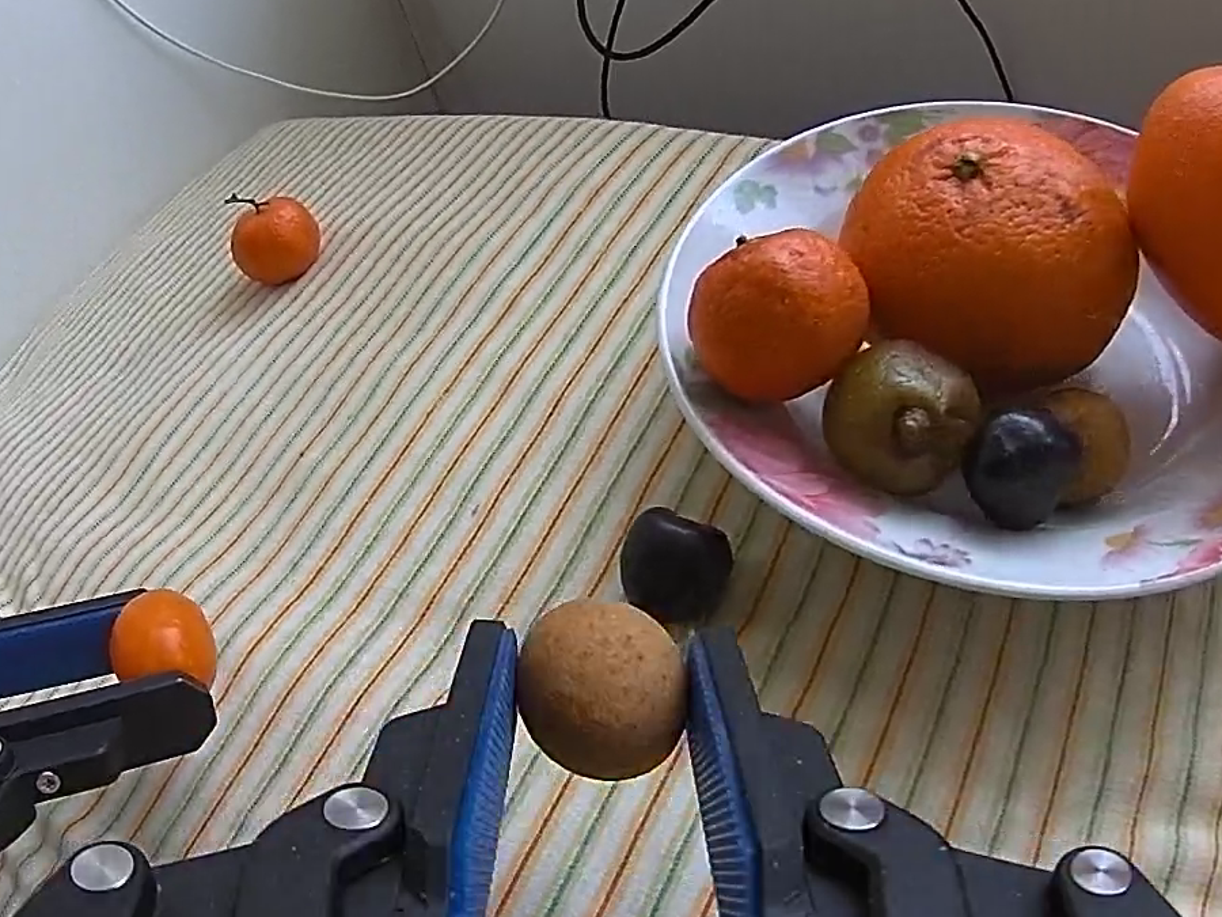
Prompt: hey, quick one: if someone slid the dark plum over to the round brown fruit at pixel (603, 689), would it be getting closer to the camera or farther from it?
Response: closer

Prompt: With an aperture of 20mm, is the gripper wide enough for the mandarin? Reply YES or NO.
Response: NO

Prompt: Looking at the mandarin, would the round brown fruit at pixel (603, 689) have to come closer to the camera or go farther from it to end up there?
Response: farther

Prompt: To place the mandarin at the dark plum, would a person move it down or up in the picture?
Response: down

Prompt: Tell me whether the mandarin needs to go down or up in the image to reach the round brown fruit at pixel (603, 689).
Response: down

